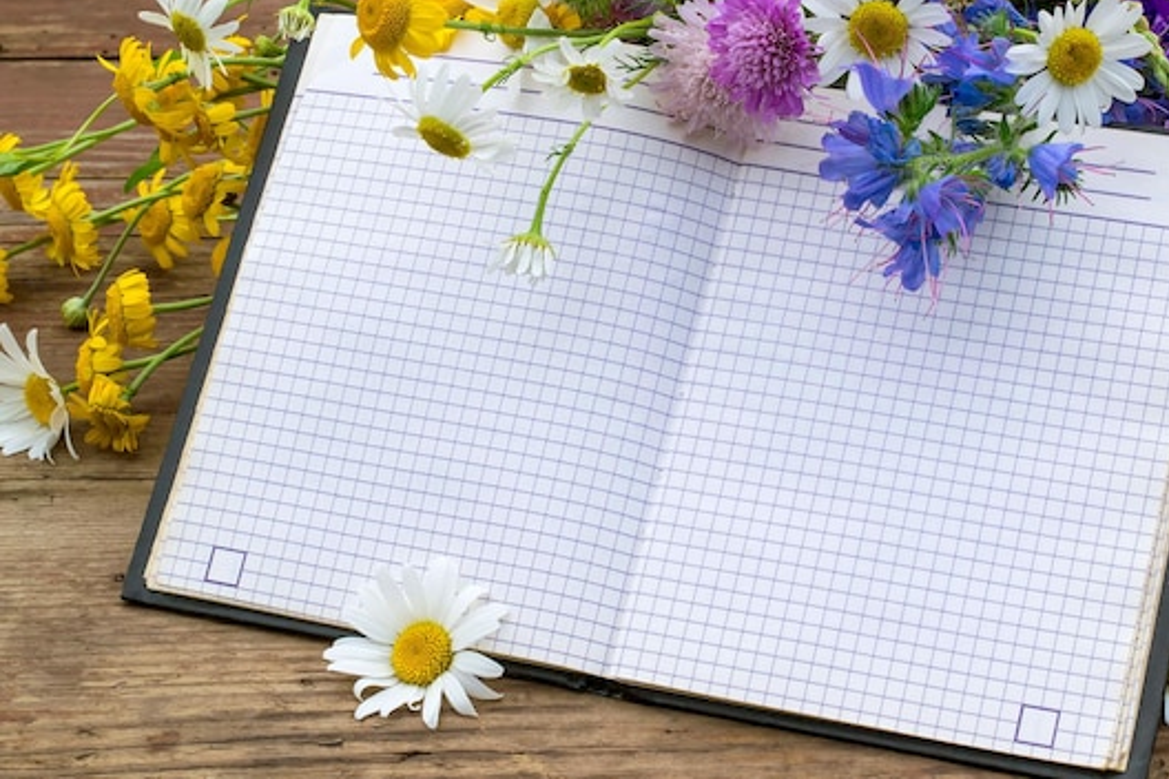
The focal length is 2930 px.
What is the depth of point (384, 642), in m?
0.742
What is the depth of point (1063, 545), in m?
0.725
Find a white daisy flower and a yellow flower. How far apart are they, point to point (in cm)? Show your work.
White daisy flower: at (419, 642), depth ~ 73.7 cm
Yellow flower: at (399, 16), depth ~ 74.9 cm
Offset across the image ~ 15.9 cm
Depth offset = 74.9 - 73.7 = 1.2 cm
Total distance = sqrt(offset across the image**2 + depth offset**2) = sqrt(15.9**2 + 1.2**2) = 15.9 cm
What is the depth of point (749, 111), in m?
0.751
